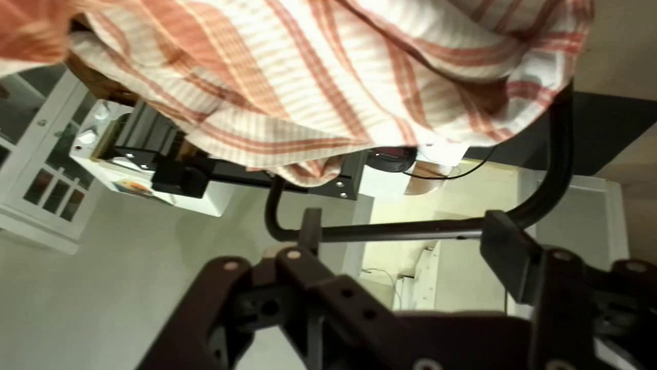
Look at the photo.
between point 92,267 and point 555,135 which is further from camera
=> point 92,267
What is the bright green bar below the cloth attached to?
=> The bar below the cloth is black, not bright green.
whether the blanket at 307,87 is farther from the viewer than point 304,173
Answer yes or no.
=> No.
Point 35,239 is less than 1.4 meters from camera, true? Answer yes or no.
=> No.
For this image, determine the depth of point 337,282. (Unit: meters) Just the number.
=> 0.098
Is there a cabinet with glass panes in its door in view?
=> Yes, on the left.
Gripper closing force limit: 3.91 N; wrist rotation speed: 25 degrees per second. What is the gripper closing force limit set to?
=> 3.91 N
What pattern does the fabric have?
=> Stripes
